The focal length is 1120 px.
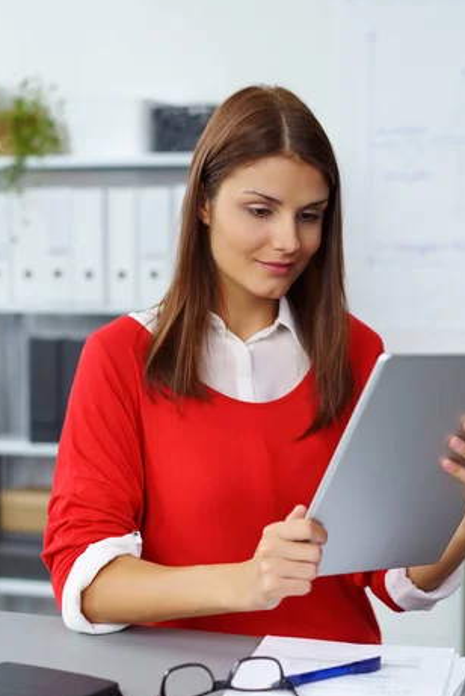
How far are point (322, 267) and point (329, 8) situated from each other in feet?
5.59

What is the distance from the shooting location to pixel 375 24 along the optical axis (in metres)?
3.12

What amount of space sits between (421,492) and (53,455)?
210 centimetres

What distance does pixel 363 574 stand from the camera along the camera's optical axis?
158 cm

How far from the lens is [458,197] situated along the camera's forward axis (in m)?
3.11

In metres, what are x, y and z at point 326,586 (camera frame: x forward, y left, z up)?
(1.54, -0.13, -0.33)

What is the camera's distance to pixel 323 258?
166 centimetres

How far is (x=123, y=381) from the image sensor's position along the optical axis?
154 cm

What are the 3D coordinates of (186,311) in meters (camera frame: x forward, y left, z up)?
(1.60, 0.07, 0.05)

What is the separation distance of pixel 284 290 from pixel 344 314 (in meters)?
0.15

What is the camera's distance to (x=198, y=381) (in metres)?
1.56

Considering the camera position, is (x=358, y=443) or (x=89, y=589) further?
(x=89, y=589)

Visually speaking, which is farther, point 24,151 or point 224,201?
point 24,151

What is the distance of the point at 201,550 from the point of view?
4.99 feet

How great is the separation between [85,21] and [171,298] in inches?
78.5

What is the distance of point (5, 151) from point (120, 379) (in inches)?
72.6

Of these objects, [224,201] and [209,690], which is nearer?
[209,690]

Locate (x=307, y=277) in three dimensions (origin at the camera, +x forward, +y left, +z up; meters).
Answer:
(1.70, -0.11, 0.11)

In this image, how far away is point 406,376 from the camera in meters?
1.07

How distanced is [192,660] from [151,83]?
92.6 inches

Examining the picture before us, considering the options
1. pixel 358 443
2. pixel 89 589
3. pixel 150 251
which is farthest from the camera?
pixel 150 251

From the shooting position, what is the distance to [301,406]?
1.59 m

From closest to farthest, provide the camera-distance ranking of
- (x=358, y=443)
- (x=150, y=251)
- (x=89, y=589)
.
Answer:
1. (x=358, y=443)
2. (x=89, y=589)
3. (x=150, y=251)
